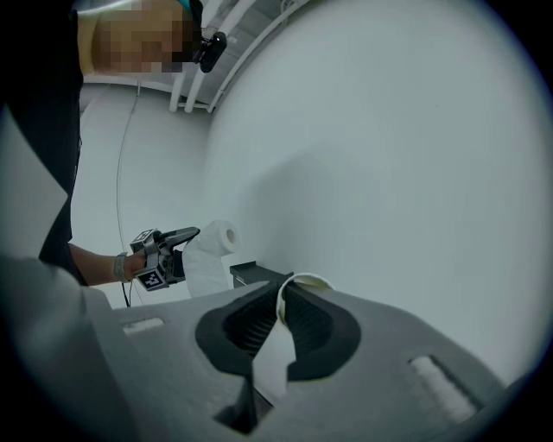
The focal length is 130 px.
The range from the camera to pixel 362,253 is 20.4 cm.
The Euclidean distance from pixel 256,110 to pixel 335,218 measures 62.5 cm.
The depth of pixel 390,289 is 16.1 cm.
Measured from the camera, pixel 214,243 is 27.6 cm away.
Pixel 336,128 has a depth from the camera of 24.5 cm.
From where the picture was taken, pixel 305,217 is about 30.1 cm away.
Depth comparison of pixel 335,218 and pixel 256,110: the farther is pixel 256,110.
